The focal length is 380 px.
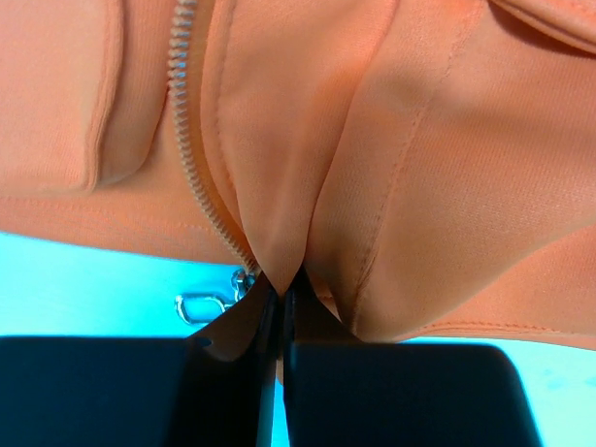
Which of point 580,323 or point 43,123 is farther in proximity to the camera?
point 580,323

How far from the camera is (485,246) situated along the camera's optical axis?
0.335ft

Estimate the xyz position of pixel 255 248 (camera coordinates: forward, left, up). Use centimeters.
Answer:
(12.2, 1.3, -0.8)

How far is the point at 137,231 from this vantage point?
0.148 meters

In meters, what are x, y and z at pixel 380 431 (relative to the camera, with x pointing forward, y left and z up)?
(0.029, -0.006, -0.016)

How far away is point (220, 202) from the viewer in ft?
0.423

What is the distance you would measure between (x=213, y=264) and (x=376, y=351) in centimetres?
12.5

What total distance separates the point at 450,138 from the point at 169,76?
0.260ft

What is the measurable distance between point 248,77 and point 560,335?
0.146m

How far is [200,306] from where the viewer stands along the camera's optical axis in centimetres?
16.0

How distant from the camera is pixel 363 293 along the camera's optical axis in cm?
11.5

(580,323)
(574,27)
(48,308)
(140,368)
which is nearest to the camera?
(140,368)

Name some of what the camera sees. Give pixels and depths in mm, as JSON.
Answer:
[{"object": "zipper teeth", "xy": [182, 140], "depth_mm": 116}]

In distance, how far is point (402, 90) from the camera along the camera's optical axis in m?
0.099

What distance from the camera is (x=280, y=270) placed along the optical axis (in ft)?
0.389

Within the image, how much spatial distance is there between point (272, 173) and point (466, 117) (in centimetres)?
5.5

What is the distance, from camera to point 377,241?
0.358 feet

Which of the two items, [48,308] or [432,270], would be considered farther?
[48,308]
